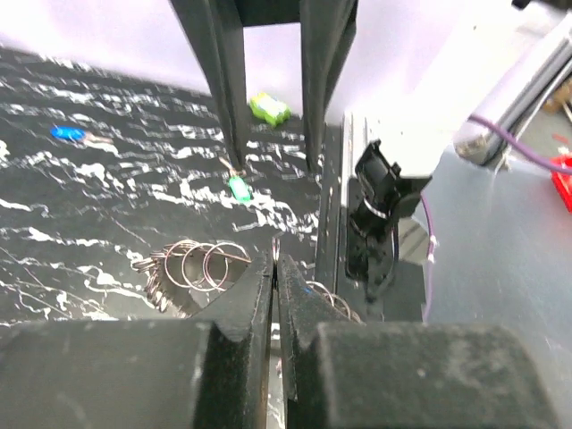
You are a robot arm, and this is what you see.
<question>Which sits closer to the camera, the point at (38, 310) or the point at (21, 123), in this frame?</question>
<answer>point at (38, 310)</answer>
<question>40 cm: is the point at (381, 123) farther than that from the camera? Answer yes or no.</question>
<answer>yes</answer>
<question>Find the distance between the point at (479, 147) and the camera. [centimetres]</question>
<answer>70.8</answer>
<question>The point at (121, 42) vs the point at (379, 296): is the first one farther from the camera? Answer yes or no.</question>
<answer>yes</answer>
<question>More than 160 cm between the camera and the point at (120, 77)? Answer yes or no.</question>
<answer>no</answer>
